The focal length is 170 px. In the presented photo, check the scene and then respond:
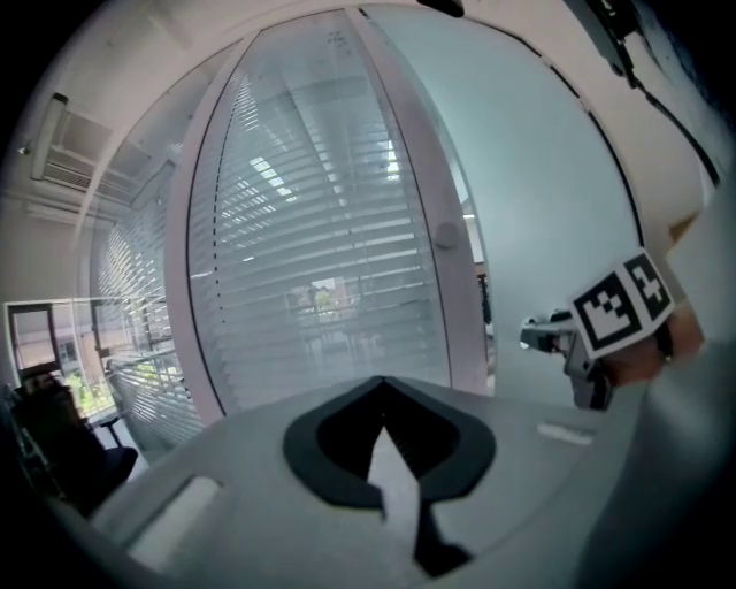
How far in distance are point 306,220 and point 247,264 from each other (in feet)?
0.342

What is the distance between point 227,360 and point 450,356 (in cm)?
33.6

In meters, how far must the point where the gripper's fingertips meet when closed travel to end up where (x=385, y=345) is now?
0.107

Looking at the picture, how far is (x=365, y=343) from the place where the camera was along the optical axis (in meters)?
0.215

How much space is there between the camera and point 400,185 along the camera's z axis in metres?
0.206

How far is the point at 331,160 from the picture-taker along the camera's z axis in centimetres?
20.5

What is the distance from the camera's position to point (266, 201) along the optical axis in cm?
20.8

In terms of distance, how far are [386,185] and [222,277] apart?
0.271 metres

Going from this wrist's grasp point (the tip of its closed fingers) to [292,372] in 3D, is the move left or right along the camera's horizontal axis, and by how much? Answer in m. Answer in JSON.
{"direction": "left", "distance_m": 0.118}

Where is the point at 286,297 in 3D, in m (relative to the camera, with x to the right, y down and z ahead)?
(-0.111, 0.007, 0.214)

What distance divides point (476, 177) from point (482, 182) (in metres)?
0.012

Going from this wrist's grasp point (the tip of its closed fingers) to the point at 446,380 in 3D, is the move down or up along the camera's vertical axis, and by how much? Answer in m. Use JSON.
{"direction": "down", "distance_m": 0.070}

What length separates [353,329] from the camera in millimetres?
215

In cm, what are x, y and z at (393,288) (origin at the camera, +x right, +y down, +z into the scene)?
(2.8, -0.5, 21.2)

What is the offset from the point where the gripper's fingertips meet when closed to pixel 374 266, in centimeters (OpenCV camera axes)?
(-0.4, -8.5, 10.1)

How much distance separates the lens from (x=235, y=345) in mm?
217

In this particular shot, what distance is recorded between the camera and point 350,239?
0.689 feet

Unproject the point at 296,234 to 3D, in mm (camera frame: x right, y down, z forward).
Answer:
(-99, -76, 210)

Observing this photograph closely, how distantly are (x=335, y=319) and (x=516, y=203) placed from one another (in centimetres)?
34.5

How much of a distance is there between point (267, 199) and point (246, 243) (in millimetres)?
69

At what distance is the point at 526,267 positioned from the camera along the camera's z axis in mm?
226

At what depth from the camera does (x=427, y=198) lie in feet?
0.676
